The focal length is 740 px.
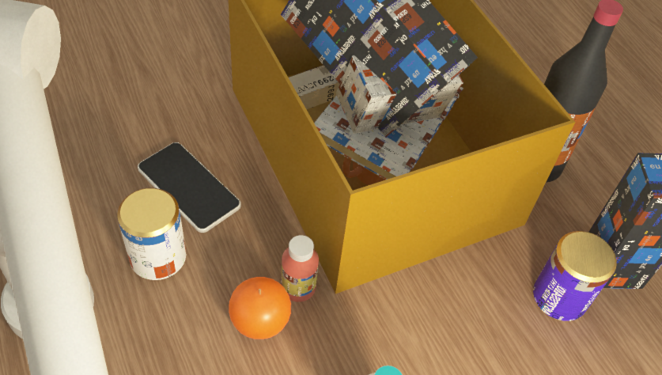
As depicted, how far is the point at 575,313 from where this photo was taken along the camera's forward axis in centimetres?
95.9

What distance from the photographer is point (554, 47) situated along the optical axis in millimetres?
1308

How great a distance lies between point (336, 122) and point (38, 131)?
414 mm

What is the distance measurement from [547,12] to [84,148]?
0.85 metres

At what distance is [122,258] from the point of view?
98.9 cm

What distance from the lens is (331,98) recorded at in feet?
3.88

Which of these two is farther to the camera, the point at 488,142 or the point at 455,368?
the point at 488,142

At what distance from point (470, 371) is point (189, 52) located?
0.69 m

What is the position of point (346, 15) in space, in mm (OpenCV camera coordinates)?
(18, -208, 897)

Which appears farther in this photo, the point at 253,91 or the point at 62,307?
the point at 253,91

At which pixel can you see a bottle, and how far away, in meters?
(300, 269), 0.910 meters

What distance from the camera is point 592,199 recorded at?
1.11m

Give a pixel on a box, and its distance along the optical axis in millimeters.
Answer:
(636, 222), 887 millimeters

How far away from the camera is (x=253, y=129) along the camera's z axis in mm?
1137

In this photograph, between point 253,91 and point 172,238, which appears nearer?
point 172,238

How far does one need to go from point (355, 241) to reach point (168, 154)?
35.2 cm

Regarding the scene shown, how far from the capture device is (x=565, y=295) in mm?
929

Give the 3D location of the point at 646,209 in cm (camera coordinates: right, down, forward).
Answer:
(36.8, 2.5, 86.5)

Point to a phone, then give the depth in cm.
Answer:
(190, 187), 105.7 cm

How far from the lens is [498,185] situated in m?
0.94

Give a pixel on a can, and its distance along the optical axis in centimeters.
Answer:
(574,275), 89.6 centimeters
